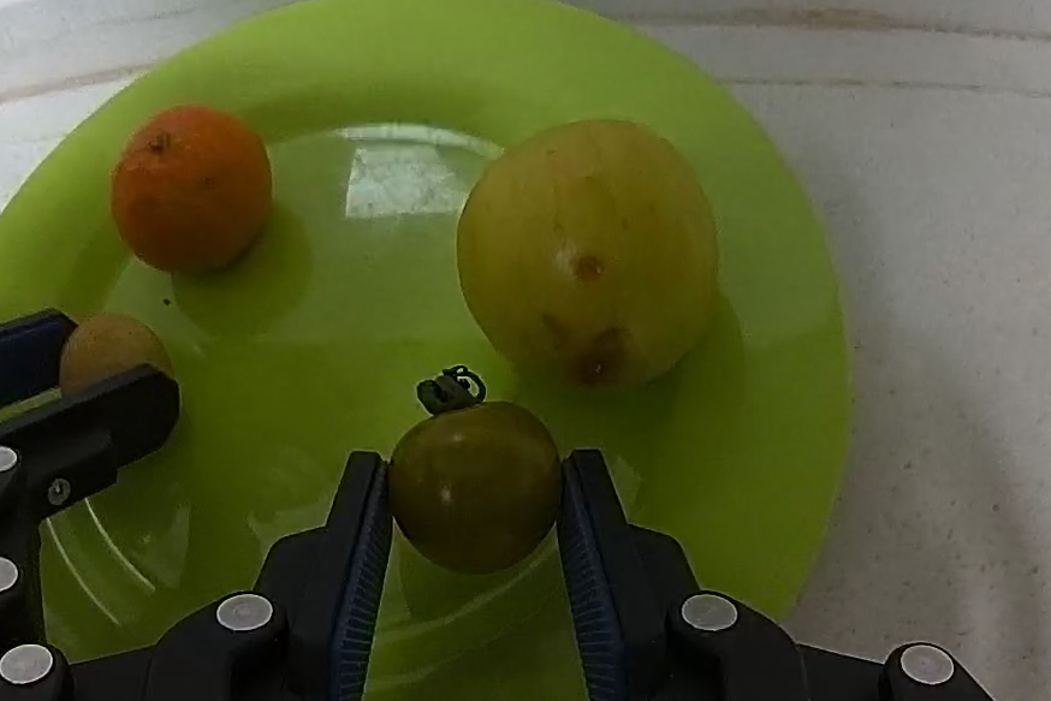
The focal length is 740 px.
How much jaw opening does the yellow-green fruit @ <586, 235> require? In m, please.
0.046 m
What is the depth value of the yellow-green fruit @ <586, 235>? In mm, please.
117 mm
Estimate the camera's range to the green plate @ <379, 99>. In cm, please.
20.1 cm
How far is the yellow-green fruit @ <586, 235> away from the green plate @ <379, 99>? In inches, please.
4.1 in
